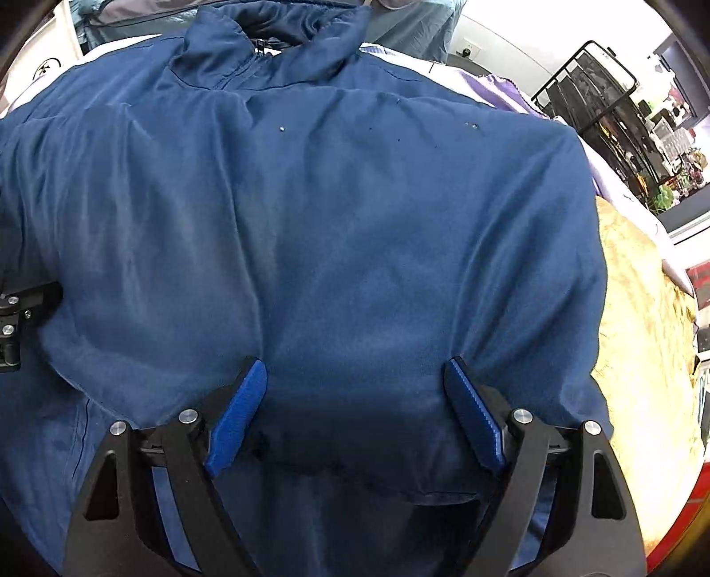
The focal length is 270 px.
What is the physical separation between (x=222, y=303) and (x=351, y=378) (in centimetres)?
5.9

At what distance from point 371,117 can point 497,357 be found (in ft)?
0.418

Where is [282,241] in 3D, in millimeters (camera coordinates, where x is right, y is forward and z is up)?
(-29, 109, 19)

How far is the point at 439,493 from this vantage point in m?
0.083

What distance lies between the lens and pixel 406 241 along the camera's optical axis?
0.111 meters

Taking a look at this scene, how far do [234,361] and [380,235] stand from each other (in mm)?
78

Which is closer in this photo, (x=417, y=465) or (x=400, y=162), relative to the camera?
(x=417, y=465)

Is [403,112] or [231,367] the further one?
[403,112]

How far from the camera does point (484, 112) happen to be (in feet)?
0.409

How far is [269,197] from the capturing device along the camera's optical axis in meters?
0.110

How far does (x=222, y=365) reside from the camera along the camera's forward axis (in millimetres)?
95

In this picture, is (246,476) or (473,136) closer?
(246,476)

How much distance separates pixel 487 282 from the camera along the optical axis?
0.107 metres

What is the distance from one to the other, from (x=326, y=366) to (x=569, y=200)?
14.3cm

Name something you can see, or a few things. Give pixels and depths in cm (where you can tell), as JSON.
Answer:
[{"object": "jacket", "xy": [333, 231], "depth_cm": 10.9}, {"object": "purple cloth", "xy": [488, 88], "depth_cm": 19.2}, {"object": "yellow-gold cloth", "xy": [644, 355]}, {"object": "black wire rack", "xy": [590, 93]}]

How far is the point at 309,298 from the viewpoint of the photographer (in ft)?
0.347

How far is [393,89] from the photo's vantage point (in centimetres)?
16.2

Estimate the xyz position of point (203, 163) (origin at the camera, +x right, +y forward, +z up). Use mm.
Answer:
(-71, 106, 59)
